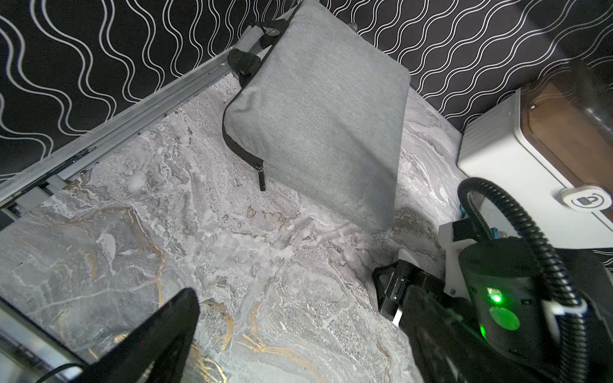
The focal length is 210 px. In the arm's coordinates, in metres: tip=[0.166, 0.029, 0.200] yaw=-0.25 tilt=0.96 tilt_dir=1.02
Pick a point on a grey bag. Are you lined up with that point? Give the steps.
Grey bag: at (314, 117)
Where the gripper would land if lowered straight down: (240, 296)
Error right in the picture: about 0.080 m
Error up in the picture: about 0.247 m
Picture right, in the arm's axes = (cos(yaw), sin(yaw)) = (cos(-0.25), sin(-0.25)) = (0.969, -0.247)
Picture up, in the arm's axes = (-sin(yaw), cos(yaw)) = (0.247, 0.969)
Move = error right * picture right + error up * picture up = 0.080 * (0.969, -0.247) + 0.247 * (0.247, 0.969) = (0.139, 0.220) m
Target = tip + move = (0.166, 0.029) + (0.139, 0.220) = (0.305, 0.249) m
Length of the move = sqrt(0.139^2 + 0.220^2) = 0.260 m
Lined up (within 0.02 m)? 0.260 >= 0.02, so no
